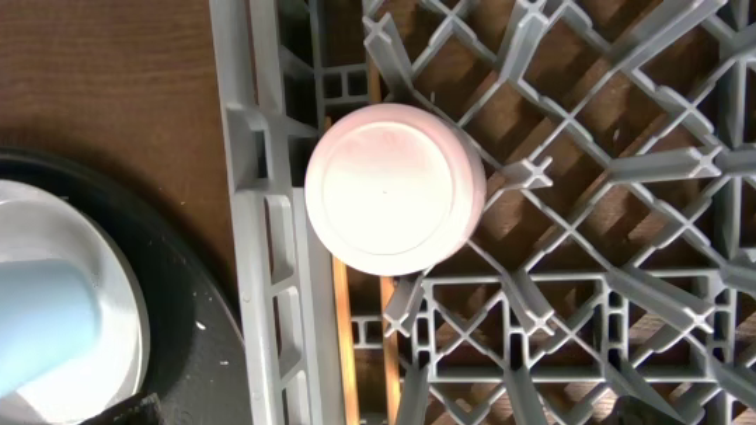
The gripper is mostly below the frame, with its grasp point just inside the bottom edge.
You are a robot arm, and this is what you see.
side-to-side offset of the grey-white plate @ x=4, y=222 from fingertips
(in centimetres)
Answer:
left: 25.0
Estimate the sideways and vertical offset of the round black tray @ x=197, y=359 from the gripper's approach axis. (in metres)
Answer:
left: 0.118, then down: 0.113
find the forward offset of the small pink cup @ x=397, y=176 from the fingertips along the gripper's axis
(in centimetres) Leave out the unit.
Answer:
7.6
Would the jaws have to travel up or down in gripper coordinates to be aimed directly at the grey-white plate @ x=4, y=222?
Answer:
down
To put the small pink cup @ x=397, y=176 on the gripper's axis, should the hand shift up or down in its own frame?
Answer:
up
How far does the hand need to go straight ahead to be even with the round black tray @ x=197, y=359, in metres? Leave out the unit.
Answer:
0.164
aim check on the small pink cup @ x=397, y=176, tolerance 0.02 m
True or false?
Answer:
False
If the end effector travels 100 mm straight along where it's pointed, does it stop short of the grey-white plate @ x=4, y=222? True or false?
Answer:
True
